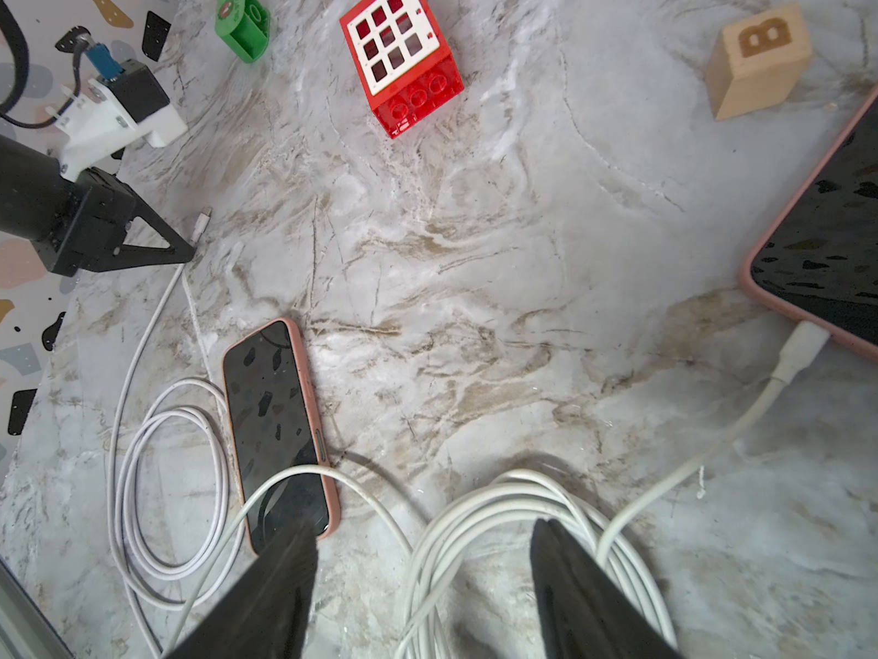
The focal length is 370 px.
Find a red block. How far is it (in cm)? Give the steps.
Position in the image: (394, 37)
Edge pixels: (360, 76), (446, 42)
Size in the image = sqrt((446 - 360)^2 + (76 - 42)^2) = 92 px
Real size ≈ 6.4 cm
Depth = focal length * real size / size in the image = 370 * 6.4 / 92 = 25.7 cm
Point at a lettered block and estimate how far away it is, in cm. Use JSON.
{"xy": [764, 51], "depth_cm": 17.2}
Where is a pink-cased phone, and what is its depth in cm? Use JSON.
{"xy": [789, 307], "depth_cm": 16.7}
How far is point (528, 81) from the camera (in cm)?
25.0
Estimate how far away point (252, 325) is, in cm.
30.8
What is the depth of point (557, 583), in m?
0.080
